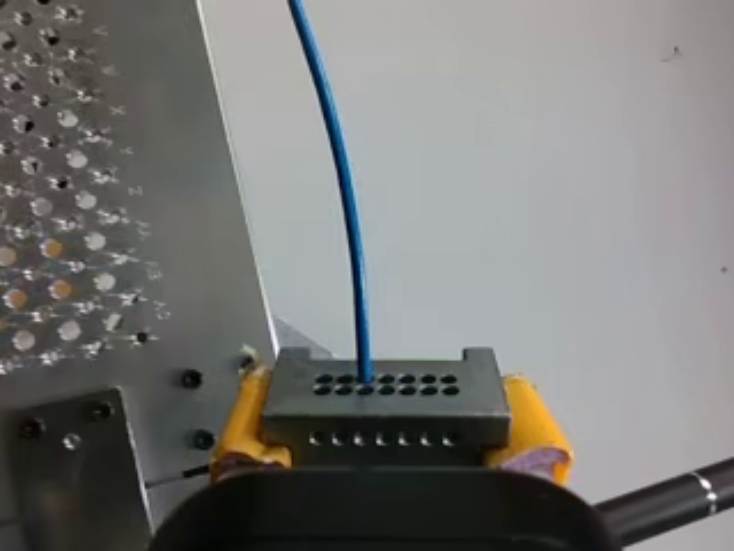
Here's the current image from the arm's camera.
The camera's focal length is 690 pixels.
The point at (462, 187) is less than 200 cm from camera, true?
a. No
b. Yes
b
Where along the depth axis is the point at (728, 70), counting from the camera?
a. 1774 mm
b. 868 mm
b
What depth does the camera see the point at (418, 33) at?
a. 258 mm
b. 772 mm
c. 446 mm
b
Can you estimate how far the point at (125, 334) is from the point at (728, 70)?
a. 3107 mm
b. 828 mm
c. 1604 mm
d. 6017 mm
b
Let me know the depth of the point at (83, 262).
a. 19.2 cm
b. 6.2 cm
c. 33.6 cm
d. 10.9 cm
c
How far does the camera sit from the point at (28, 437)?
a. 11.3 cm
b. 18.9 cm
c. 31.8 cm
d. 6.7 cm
c
